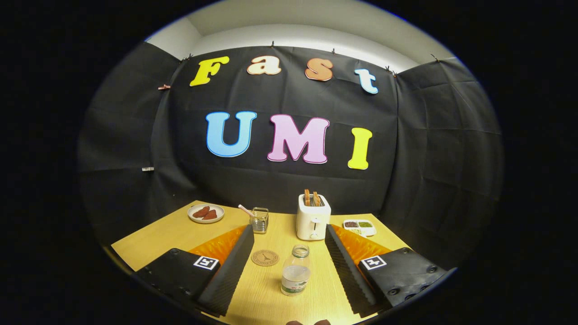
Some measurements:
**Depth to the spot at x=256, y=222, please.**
Looks like 55.3 cm.

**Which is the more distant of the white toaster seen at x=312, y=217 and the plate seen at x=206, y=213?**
The plate is farther.

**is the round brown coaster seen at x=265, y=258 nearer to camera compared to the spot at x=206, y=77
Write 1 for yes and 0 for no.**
1

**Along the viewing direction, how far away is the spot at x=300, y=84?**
76.8 cm.

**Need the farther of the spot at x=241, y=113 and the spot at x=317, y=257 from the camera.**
The spot at x=241, y=113 lies farther out.

